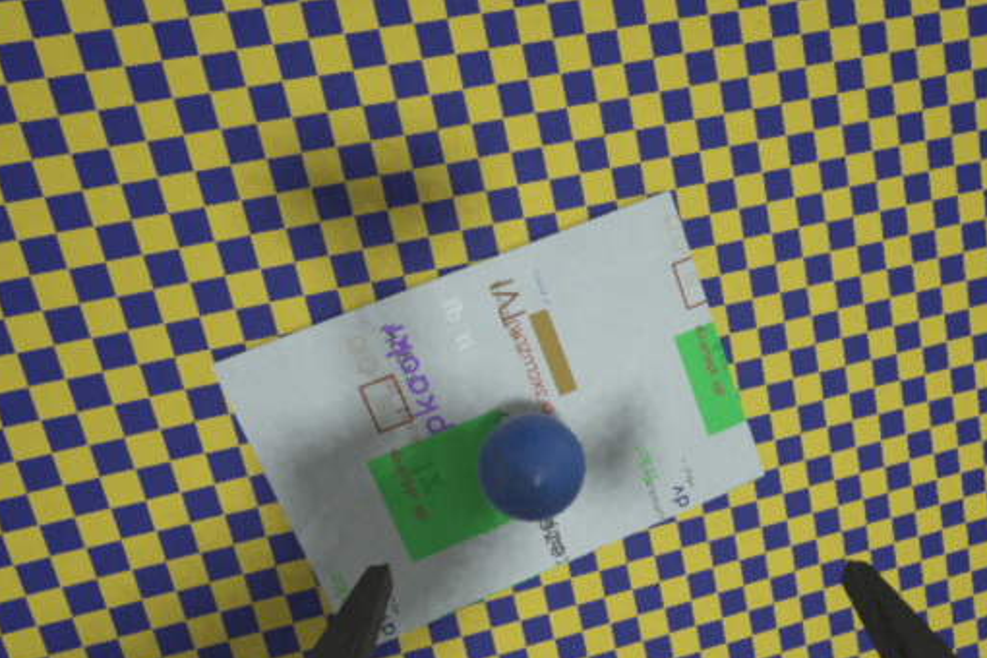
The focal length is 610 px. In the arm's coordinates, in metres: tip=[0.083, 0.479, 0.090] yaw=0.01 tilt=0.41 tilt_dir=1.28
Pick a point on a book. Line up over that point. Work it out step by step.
Book: pixel (477, 357)
Spot straight below the gripper: (561, 465)
Gap right in the picture ≈ -0.031 m
Gap up in the picture ≈ 0.036 m
Picture right, in the arm's axes = (cos(yaw), sin(yaw)) = (cos(0.01), sin(0.01)) = (1.000, 0.010)
Picture up, in the arm's axes = (-sin(yaw), cos(yaw)) = (-0.010, 1.000)
Move = gap right × picture right + gap up × picture up = -0.031 × (1.000, 0.010) + 0.036 × (-0.010, 1.000) = (-0.031, 0.036) m
New position = tip + move = (0.083, 0.479) + (-0.031, 0.036) = (0.052, 0.515) m
Distance to move = √((-0.031)² + 0.036²) = 0.048 m
Lined up to begin with (within 0.02 m)? 0.048 ≥ 0.02, so no
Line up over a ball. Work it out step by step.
Ball: pixel (531, 467)
Spot straight below the gripper: (561, 465)
Gap right in the picture ≈ -0.012 m
Gap up in the picture ≈ 0.000 m
Picture right, in the arm's axes = (cos(yaw), sin(yaw)) = (cos(0.01), sin(0.01)) = (1.000, 0.010)
Picture up, in the arm's axes = (-sin(yaw), cos(yaw)) = (-0.010, 1.000)
Move = gap right × picture right + gap up × picture up = -0.012 × (1.000, 0.010) + 0.000 × (-0.010, 1.000) = (-0.012, 0.000) m
New position = tip + move = (0.083, 0.479) + (-0.012, 0.000) = (0.071, 0.479) m
Distance to move = √((-0.012)² + 0.000²) = 0.012 m
Lined up to begin with (within 0.02 m)? 0.012 < 0.02, so yes
